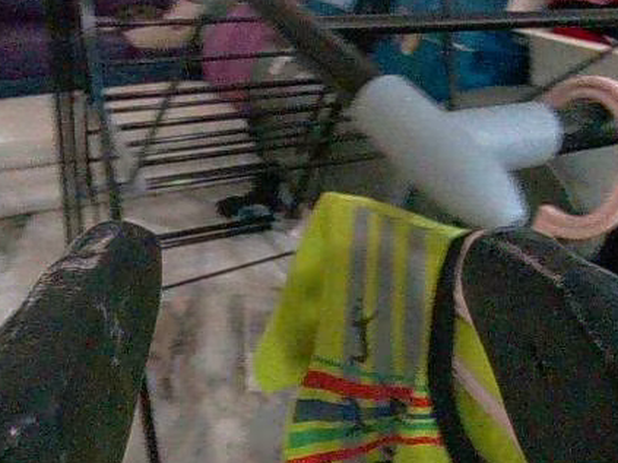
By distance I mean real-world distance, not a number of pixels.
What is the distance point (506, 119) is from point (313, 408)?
0.24m

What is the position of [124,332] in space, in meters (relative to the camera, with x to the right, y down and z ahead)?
(-0.025, 0.014, 0.080)

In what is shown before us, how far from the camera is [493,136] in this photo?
0.22 metres

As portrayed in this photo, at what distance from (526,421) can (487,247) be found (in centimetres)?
2.7

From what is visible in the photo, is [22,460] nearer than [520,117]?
Yes

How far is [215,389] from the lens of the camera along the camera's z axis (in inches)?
42.86

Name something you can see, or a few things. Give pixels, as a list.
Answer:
- grey joint [447, 149]

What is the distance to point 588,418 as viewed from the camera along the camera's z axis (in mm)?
71

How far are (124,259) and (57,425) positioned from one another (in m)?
0.03

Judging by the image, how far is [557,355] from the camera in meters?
0.08

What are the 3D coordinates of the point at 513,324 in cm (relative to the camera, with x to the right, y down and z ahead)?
(3.0, 1.4, 8.9)

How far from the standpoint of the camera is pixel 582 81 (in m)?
0.25

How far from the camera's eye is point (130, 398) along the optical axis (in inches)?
3.39

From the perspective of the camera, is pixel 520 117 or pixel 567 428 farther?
pixel 520 117

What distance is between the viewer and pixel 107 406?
0.245 feet

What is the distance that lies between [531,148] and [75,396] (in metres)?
0.20

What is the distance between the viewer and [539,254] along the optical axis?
86 mm
